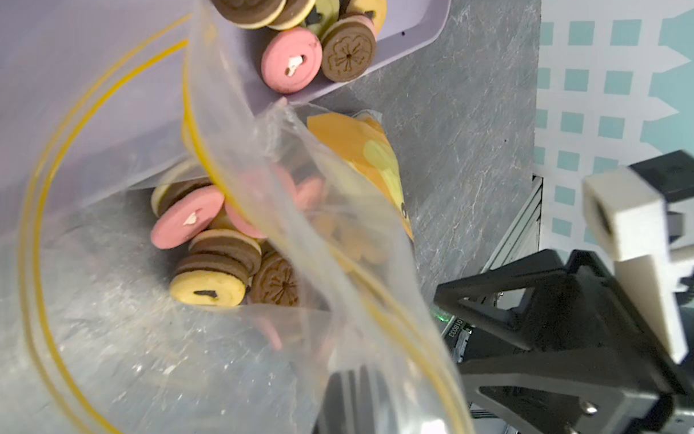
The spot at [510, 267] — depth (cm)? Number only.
25.8
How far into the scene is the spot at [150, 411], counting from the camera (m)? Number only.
0.178
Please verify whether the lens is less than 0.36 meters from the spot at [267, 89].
yep
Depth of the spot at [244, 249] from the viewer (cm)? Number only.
15.5
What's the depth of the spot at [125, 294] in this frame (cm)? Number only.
15.6
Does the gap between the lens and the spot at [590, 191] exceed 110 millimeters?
yep
